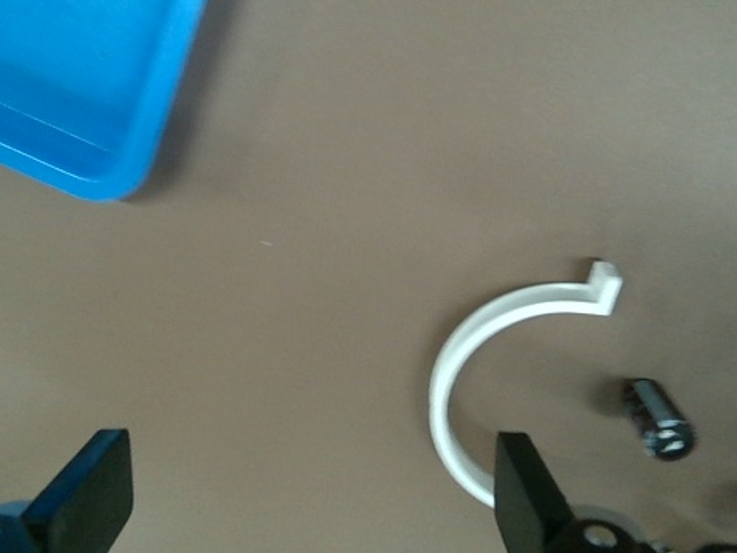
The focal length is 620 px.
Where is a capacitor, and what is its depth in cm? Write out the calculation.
Pixel: (664, 429)
Edges: (638, 379), (679, 457)
Apparent size = √((679 − 638)² + (457 − 379)²) = 88 px
Physical size ≈ 5.1 cm
Distance from the camera = focal length × physical size ÷ apparent size = 620 × 5.1 ÷ 88 = 35.9 cm
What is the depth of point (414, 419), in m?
0.421
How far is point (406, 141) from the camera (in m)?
0.366
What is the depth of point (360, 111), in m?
0.363
